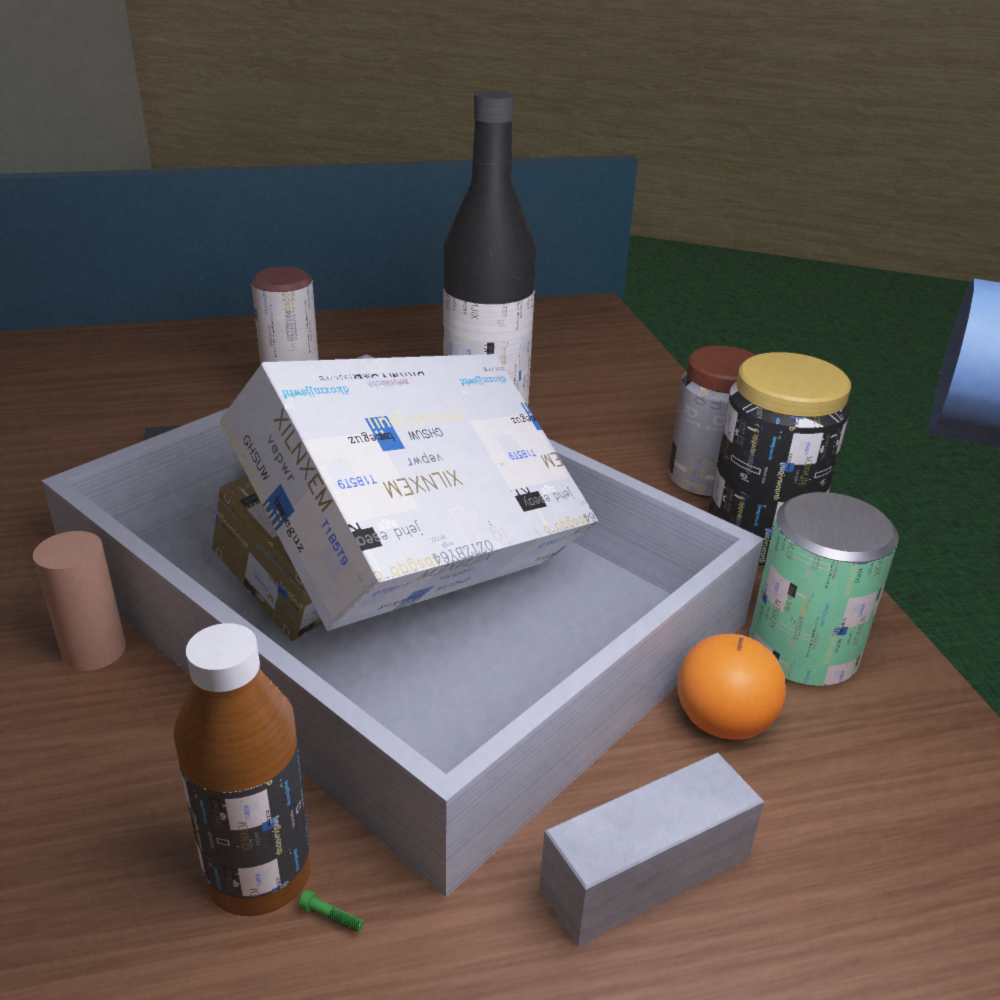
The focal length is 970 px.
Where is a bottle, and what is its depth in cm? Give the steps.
Position in the image: (491, 253)
Opposite edges: (443, 244), (536, 249)
Size in pixels = sqrt((536 - 443)^2 + (249 - 244)^2) = 93 px
Physical size: about 7.4 cm
Distance = focal length * physical size / size in pixels = 970 * 7.4 / 93 = 77.2 cm
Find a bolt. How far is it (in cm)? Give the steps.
Position in the image: (329, 911)
Opposite edges: (300, 897), (362, 927)
Size in pixels = sqrt((362 - 300)^2 + (927 - 897)^2) = 69 px
Physical size: about 3.5 cm
Distance = focal length * physical size / size in pixels = 970 * 3.5 / 69 = 49.2 cm
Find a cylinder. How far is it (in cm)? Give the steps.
Position in the image: (80, 599)
Opposite edges: (63, 533), (97, 668)
Size in pixels = sqrt((97 - 63)^2 + (668 - 533)^2) = 139 px
Physical size: about 9.1 cm
Distance = focal length * physical size / size in pixels = 970 * 9.1 / 139 = 63.5 cm
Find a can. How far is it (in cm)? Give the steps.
Position in the image: (822, 585)
Opposite edges: (789, 680), (847, 496)
Size in pixels = sqrt((847 - 789)^2 + (680 - 496)^2) = 193 px
Physical size: about 12.6 cm
Distance = focal length * physical size / size in pixels = 970 * 12.6 / 193 = 63.3 cm
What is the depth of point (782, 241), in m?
3.283
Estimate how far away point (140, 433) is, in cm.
88.7
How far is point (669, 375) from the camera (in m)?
1.024
